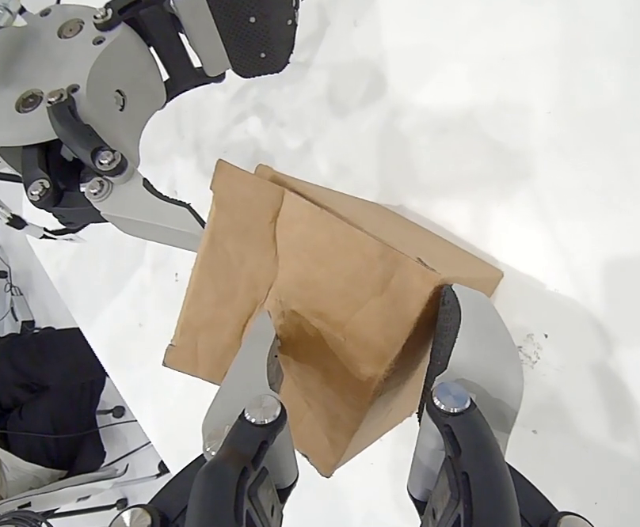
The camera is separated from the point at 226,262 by 13.3 cm.
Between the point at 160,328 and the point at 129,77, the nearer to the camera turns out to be the point at 129,77.
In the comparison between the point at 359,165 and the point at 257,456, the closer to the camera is the point at 257,456.
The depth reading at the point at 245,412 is 8.2 cm.
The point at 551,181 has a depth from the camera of 15.0 cm.
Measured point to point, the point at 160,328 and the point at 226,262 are 23.4 cm apart.
